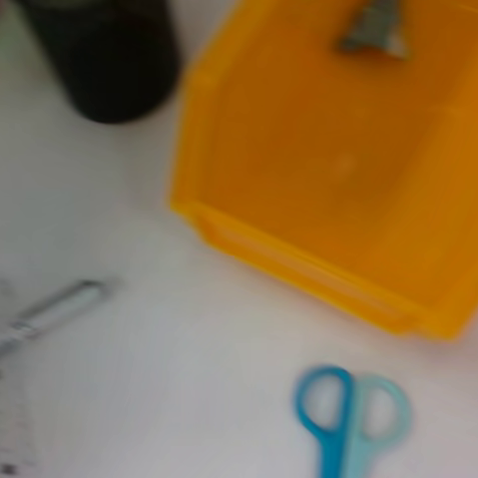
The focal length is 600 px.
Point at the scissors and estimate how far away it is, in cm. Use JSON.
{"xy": [349, 450], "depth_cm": 29.1}
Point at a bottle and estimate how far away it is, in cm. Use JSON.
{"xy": [111, 49], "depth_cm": 32.2}
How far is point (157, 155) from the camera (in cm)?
37.3
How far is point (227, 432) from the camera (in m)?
0.307
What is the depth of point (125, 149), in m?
0.379
